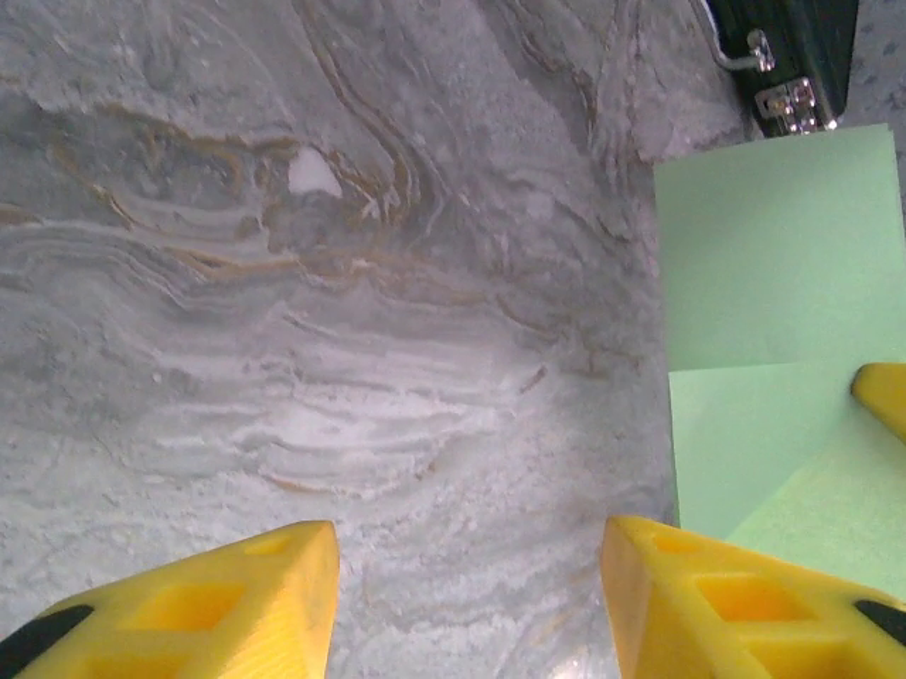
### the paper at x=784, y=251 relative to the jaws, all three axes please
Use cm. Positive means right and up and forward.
14.0, 0.2, 16.9

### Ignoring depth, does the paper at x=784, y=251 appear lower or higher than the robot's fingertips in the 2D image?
higher

